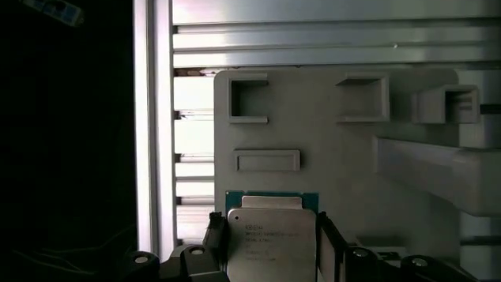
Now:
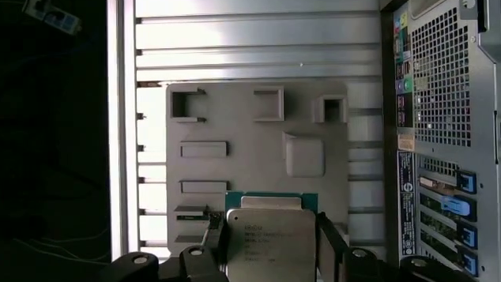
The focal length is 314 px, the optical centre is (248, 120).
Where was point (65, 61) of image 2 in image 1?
[67, 55]
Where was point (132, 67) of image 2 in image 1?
[167, 49]
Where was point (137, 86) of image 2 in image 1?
[173, 75]
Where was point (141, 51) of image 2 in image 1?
[178, 29]
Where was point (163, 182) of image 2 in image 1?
[210, 204]
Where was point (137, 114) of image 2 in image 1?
[174, 113]
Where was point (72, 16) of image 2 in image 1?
[73, 6]
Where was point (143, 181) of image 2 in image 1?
[181, 202]
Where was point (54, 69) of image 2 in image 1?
[54, 65]
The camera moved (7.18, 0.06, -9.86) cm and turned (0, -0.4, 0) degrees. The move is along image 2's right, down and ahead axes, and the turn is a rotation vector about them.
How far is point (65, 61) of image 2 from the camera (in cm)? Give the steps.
Same point in image 1: (67, 55)
Lens distortion: small
With the camera's turn undone = (67, 55) rotated by (0, 0.4, 0) degrees = (70, 55)
Disparity in y = 55 - 61 = -6 px, too small to triangulate
Depth by eye: about 122.9 cm
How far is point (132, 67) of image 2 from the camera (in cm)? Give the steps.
Same point in image 1: (167, 49)
Lens distortion: small
With the camera's turn undone = (167, 49) rotated by (0, 0.4, 0) degrees = (169, 49)
Disparity in x = 169 - 132 = 37 px
Pixels from centre = 169 - 248 = -79 px
Depth = (focal length * move right - pixels from centre * move ahead) / disparity = (314 * 7.18 - (-79) * (-9.86)) / 37 = (2254.52 - 778.94) / 37 = 1475.58 / 37 = 39.9 cm
